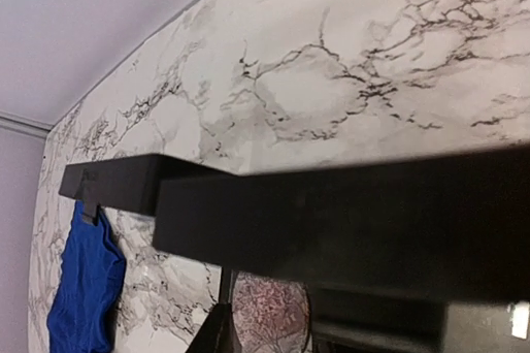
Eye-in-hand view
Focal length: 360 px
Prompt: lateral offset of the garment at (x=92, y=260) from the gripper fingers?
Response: It's 152 mm to the left.

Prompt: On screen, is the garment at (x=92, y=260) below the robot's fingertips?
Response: No.

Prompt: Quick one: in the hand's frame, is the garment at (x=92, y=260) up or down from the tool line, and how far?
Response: It's 132 mm down in the gripper's frame.

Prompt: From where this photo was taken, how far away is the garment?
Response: Roughly 278 mm.

